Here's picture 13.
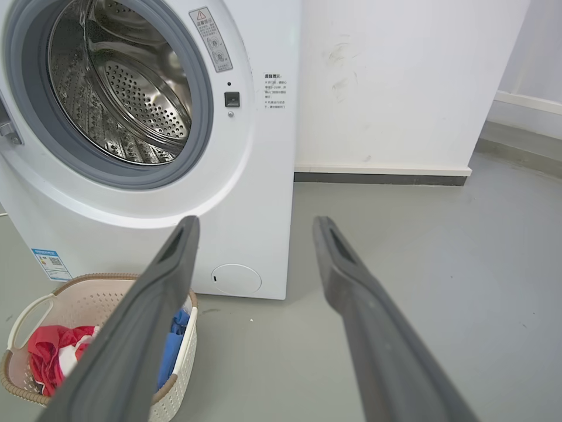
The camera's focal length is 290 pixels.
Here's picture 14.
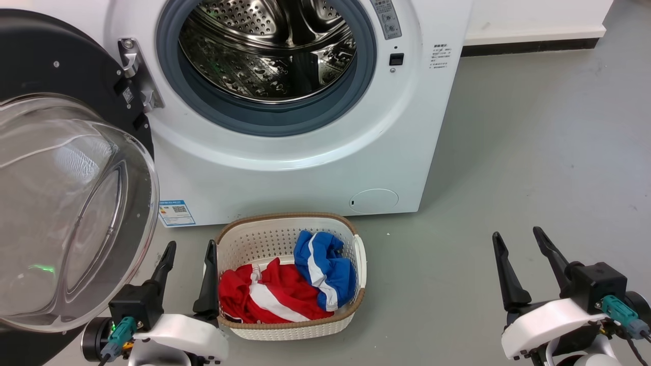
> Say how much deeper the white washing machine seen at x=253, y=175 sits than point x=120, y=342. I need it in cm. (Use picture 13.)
The white washing machine seen at x=253, y=175 is farther by 42.3 cm.
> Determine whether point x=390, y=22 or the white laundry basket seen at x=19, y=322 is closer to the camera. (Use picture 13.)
That would be the white laundry basket seen at x=19, y=322.
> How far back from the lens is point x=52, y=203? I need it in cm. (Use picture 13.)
Depth: 53.5 cm.
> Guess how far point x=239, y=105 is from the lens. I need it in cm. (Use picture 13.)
Point x=239, y=105 sits about 43.5 cm away.
